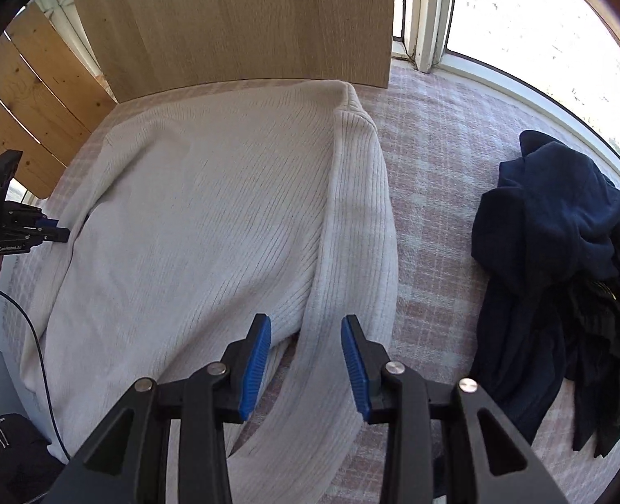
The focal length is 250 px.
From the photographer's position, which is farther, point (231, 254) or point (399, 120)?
point (399, 120)

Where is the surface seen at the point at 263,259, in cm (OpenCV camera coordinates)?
(-3.1, 0.5, 16.4)

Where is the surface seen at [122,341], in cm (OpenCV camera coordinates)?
(-15.6, 7.4, 15.5)

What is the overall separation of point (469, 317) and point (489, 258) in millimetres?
49

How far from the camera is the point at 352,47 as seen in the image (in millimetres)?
188

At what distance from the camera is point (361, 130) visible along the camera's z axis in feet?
0.575

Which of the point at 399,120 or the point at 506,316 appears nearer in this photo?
the point at 506,316

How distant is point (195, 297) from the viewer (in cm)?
16.0

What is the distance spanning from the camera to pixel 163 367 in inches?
5.55

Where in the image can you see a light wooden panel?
(243,32)

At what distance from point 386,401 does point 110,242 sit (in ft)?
0.870

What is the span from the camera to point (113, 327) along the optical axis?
16.2cm

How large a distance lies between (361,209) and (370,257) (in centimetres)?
3.3

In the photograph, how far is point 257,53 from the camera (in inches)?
8.52

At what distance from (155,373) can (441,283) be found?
0.222 meters

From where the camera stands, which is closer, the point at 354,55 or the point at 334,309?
the point at 334,309

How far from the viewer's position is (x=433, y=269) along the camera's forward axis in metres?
0.176

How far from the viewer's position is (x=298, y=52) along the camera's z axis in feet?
0.684
